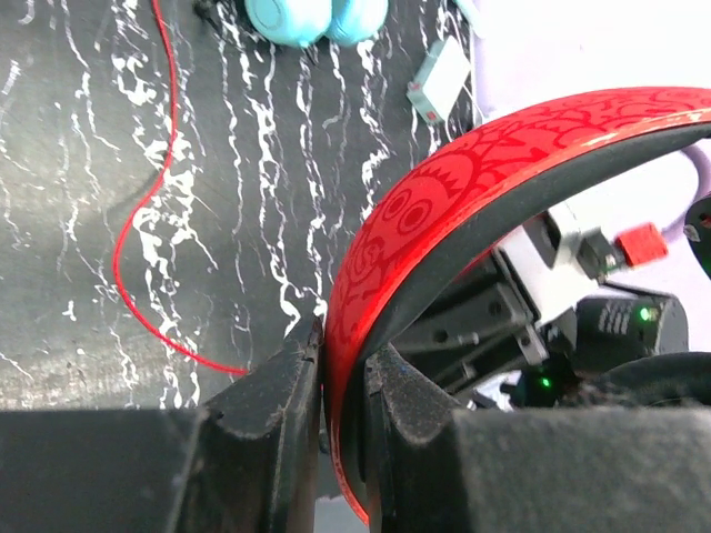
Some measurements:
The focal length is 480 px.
From where the picture was taken, the point at column 223, row 121 is about 48 centimetres away.
The point at column 594, row 352 has a depth from the camera of 30 centimetres.
From the point at column 594, row 352 to the point at column 360, row 303 it is 25 centimetres.
Measured from the camera, the point at column 196, row 370 is 46 centimetres away.
In the depth comparison of the point at column 534, row 372 and the point at column 360, row 303, the closer one is the point at column 360, row 303.
From the lens, the point at column 108, row 54 is about 40 centimetres away.
The estimated depth of the point at column 372, row 291 from the camera is 10 centimetres.
The point at column 534, row 372 lies at a distance from the point at column 372, row 291 of about 29 centimetres.
